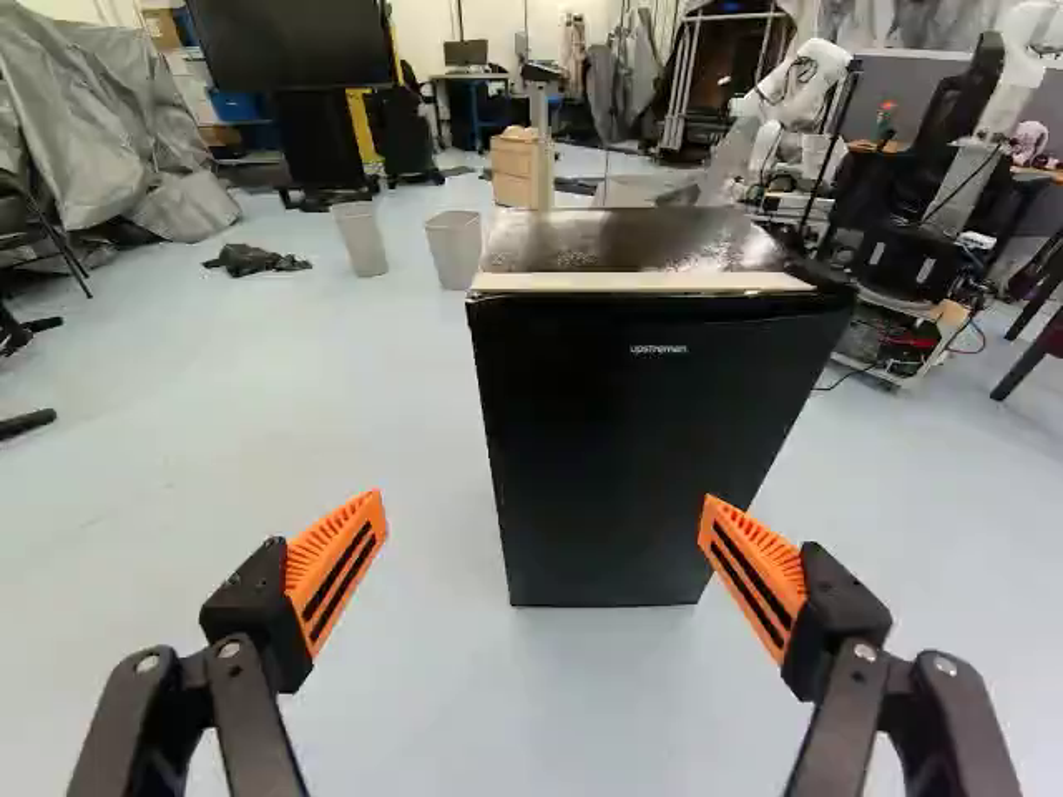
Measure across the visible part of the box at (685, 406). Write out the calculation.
True size ≈ 45.0 cm
Edges: (482, 406), (803, 406)
Size in the image = 803 − 482 = 321 px
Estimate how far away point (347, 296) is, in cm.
232.0
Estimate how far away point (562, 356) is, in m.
0.505
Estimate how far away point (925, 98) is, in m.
2.275
